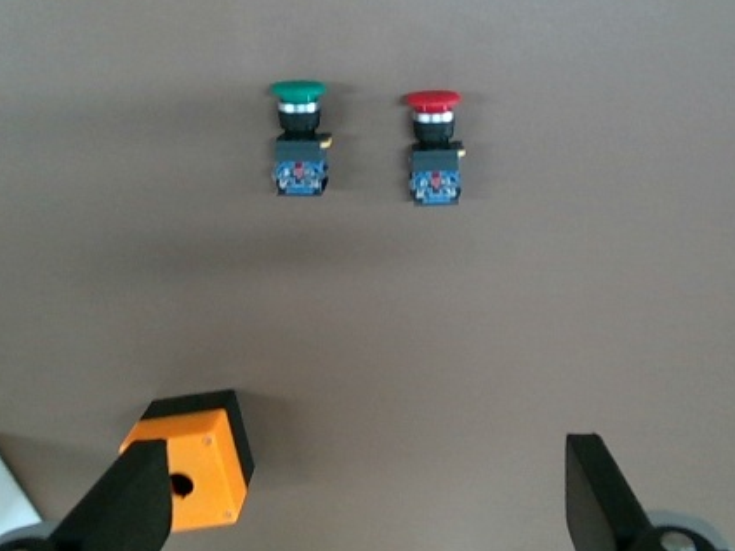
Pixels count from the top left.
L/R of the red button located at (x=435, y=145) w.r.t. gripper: right
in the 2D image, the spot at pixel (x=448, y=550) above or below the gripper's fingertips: below
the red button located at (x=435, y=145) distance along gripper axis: 319 millimetres
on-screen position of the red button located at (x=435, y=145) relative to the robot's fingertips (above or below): above
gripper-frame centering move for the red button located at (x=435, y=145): right: 30 millimetres, up: 64 millimetres
